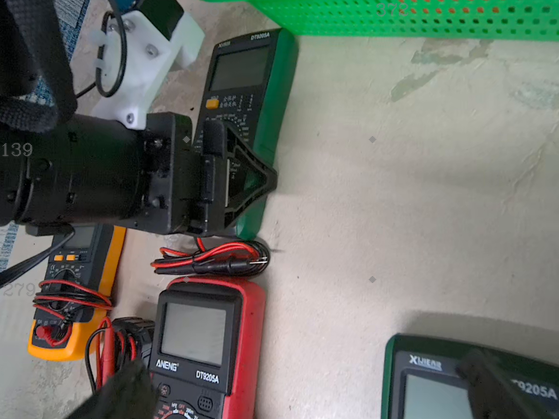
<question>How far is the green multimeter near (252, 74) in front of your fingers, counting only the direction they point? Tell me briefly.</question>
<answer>232 millimeters more.</answer>
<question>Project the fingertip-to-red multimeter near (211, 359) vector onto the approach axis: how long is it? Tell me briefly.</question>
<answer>Approx. 90 millimeters.</answer>
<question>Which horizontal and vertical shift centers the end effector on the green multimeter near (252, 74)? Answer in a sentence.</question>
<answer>Adjust 50 millimeters left and 49 millimeters up.</answer>
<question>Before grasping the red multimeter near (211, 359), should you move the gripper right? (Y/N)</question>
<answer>N</answer>
